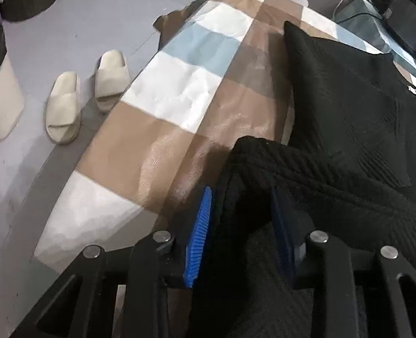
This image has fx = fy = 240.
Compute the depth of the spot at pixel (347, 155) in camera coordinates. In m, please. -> Around 0.185 m.
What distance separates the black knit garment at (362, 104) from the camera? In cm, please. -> Maybe 23.1 cm.
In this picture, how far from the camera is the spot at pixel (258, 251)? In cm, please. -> Depth: 14.0 cm.
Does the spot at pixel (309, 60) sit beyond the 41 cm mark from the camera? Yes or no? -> no
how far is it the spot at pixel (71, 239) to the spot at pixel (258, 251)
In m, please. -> Just about 0.125 m.
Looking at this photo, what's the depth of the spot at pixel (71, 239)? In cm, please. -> Roughly 14.1 cm.
